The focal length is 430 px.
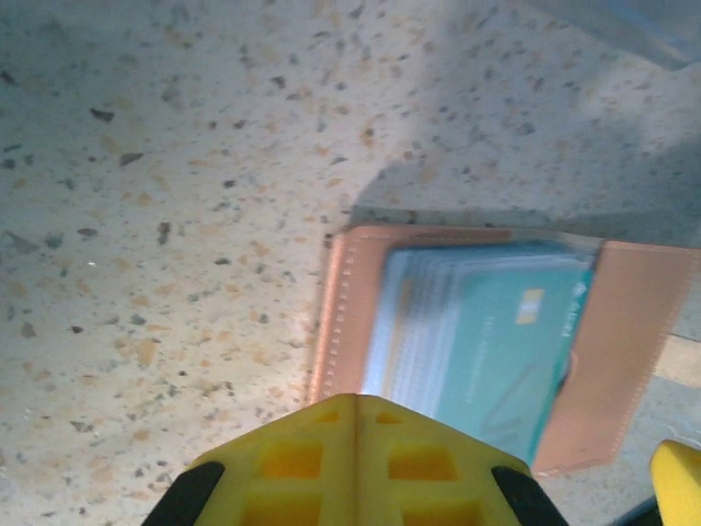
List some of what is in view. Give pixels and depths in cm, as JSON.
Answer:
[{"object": "credit cards", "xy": [493, 340], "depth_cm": 11.6}, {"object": "card holder", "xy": [630, 329], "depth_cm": 16.2}]

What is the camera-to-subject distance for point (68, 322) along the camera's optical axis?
2.97 inches

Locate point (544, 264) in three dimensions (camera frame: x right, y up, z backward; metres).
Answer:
(0.053, -0.001, -0.116)

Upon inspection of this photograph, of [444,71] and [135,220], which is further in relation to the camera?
[444,71]

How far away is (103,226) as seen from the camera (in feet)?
0.24

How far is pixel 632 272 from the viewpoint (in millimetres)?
151

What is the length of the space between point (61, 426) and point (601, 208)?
0.566 ft

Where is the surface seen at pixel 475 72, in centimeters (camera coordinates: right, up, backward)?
(3.1, 4.7, -10.4)

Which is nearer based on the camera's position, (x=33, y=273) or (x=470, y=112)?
(x=33, y=273)

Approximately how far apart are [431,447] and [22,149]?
0.261ft

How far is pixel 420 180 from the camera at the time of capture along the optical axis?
10.6cm

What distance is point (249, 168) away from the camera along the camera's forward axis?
0.08 meters

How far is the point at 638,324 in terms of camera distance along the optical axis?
162 mm

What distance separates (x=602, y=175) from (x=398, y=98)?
9.4cm

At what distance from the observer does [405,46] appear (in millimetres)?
92

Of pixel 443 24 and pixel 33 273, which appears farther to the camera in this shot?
pixel 443 24

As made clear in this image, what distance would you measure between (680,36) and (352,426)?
16.7 centimetres

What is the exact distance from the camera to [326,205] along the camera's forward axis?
9.5 cm
